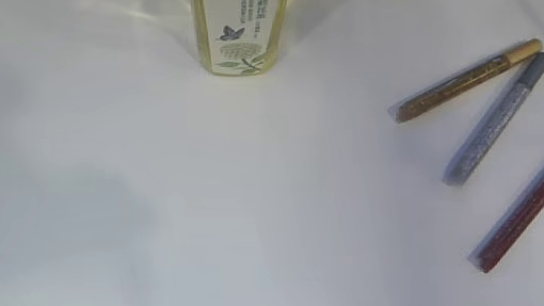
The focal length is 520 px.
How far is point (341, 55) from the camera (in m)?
0.42
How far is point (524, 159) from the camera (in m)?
0.42
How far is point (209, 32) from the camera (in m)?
0.34
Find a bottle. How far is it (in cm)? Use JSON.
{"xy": [237, 23], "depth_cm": 32.5}
